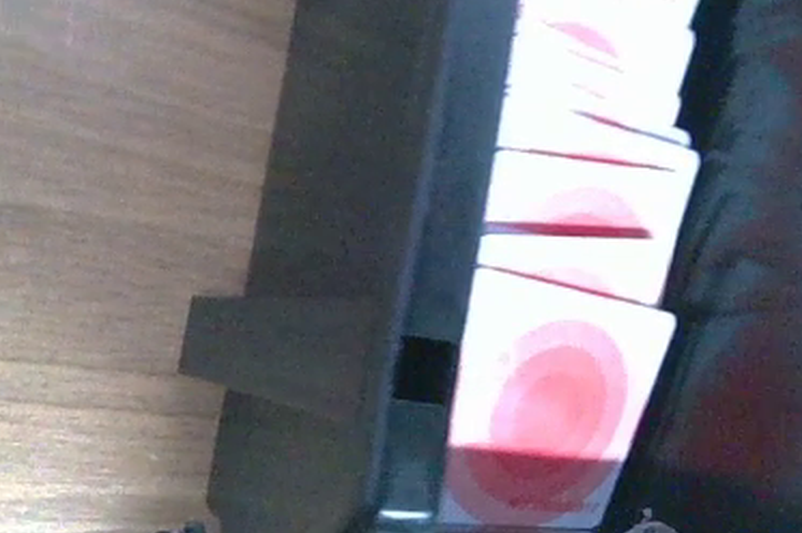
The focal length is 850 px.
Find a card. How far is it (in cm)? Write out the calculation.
Position in the image: (560, 362)
Edges: (520, 526), (577, 290)
Span in the image = √((577 − 520)² + (526 − 290)²) = 243 px
Physical span ≈ 5.4 cm
Depth = focal length × physical span / span in the image = 850 × 5.4 / 243 = 18.9 cm
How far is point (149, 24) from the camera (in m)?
0.154
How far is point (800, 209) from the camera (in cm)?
18.0
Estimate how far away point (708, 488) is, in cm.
18.3
